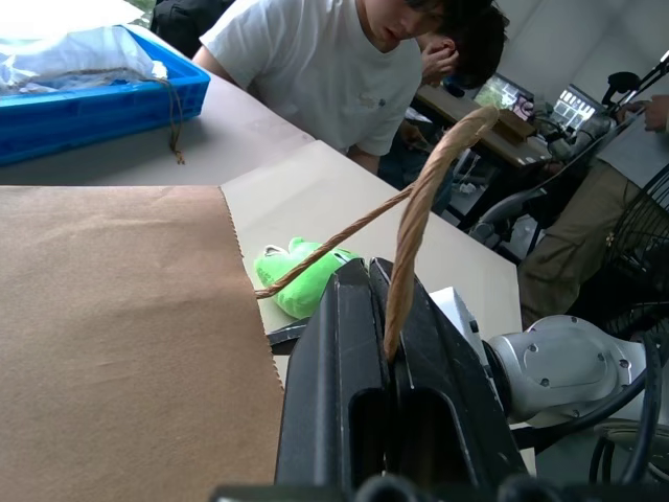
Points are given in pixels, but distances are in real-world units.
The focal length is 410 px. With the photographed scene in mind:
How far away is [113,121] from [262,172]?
0.175 metres

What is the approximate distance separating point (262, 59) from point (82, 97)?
50.3 cm

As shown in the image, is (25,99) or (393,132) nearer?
(25,99)

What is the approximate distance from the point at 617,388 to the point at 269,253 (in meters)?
0.279

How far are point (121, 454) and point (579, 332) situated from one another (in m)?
0.253

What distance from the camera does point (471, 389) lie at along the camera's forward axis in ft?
0.201

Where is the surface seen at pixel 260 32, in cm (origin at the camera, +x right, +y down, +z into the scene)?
(-13.8, -41.1, 76.2)

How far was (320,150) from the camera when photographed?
2.276 feet

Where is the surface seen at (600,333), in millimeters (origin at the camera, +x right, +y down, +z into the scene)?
(167, 50, 256)

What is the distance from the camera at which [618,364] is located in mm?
245

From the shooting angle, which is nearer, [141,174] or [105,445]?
[105,445]

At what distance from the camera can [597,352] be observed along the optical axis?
0.244 metres

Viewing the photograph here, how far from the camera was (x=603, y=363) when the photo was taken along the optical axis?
241 millimetres

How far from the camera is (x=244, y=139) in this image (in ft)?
1.870

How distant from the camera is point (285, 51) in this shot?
2.612ft

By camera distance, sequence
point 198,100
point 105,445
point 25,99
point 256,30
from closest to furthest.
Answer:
point 105,445 → point 25,99 → point 198,100 → point 256,30

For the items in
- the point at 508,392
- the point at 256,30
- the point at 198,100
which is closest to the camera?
the point at 508,392

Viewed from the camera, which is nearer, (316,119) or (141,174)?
(141,174)

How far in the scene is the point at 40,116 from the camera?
333 millimetres

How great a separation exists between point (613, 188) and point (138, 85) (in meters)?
1.195

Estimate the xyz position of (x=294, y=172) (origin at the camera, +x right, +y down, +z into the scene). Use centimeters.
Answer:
(-5.5, -11.1, 56.6)

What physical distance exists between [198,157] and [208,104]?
0.558 feet

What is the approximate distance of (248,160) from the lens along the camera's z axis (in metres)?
0.529
